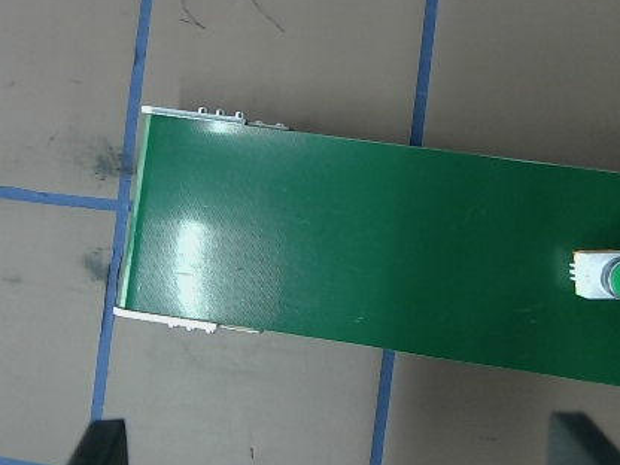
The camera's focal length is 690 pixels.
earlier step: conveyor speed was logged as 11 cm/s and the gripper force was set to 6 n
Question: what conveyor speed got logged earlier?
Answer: 11 cm/s

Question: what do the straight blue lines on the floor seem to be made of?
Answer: they look like strips of blue tape.

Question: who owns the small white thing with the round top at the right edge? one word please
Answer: unknown

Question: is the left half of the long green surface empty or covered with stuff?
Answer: it's empty

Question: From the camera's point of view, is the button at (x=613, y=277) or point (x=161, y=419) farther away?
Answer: point (x=161, y=419)

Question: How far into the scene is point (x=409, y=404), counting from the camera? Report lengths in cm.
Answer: 58.5 cm

